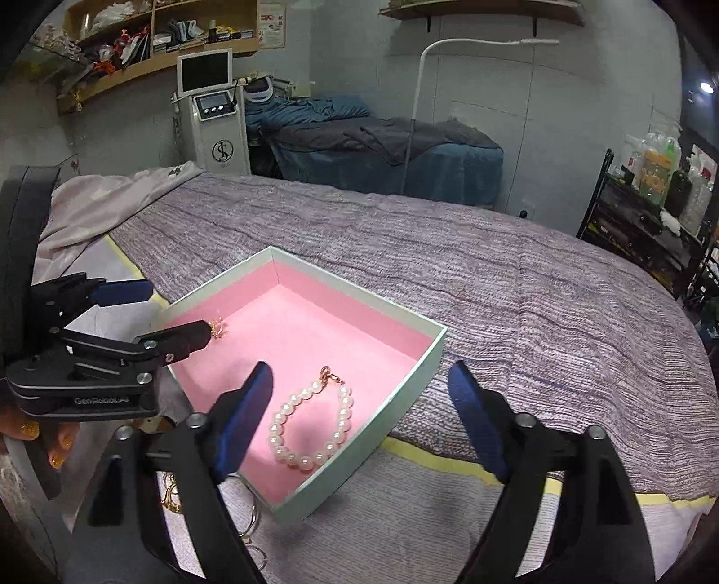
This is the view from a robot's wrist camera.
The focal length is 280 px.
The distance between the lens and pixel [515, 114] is 97.3 centimeters.
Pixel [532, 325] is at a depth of 22.4 centimeters.
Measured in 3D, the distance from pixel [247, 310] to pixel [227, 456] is 22.7 centimeters.
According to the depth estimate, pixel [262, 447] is 16.0 centimeters from the camera.
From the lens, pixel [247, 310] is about 27.4 centimeters away.
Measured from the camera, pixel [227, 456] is 6.3 centimeters away.
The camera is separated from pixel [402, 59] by 133.8 centimeters.
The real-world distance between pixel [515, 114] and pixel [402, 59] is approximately 90.6 centimeters.
